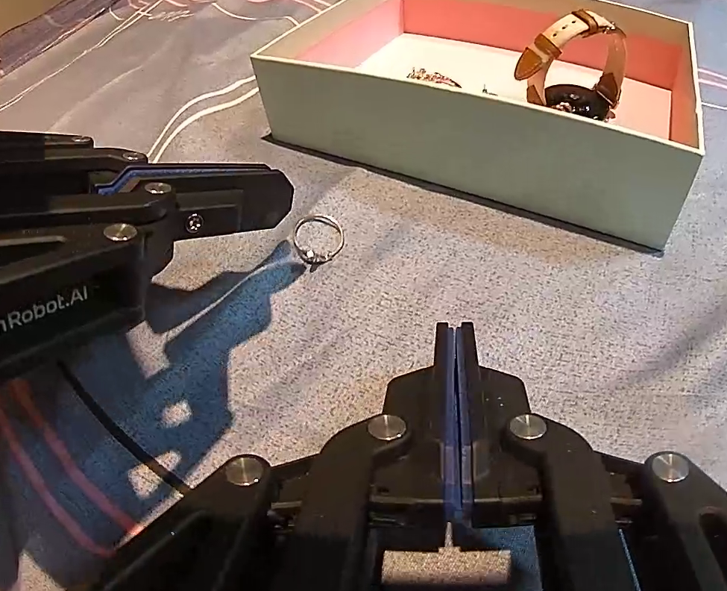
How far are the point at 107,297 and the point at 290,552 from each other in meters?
0.057

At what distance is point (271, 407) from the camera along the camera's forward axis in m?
0.138

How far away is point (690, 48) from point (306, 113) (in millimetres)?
192

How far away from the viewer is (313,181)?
0.651ft

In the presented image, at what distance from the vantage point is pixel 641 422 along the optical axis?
0.110 metres

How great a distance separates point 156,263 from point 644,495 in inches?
4.08

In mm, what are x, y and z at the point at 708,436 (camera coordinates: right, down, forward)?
(94, 46, 100)

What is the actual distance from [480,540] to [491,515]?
4.0 cm

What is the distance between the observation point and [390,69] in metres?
0.259

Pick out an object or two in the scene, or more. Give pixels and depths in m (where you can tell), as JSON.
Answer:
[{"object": "box", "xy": [472, 161], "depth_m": 0.168}, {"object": "thin silver ring", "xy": [317, 237]}]

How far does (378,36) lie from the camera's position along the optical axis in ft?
0.882

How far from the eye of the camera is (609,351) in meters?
0.127

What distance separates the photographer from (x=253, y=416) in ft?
0.446

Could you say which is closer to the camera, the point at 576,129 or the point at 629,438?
the point at 629,438

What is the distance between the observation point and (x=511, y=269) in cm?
15.4

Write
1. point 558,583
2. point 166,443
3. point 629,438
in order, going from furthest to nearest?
point 166,443
point 629,438
point 558,583

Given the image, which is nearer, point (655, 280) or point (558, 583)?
point (558, 583)

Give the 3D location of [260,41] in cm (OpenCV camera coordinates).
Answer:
(-8.3, -18.0, 29.5)
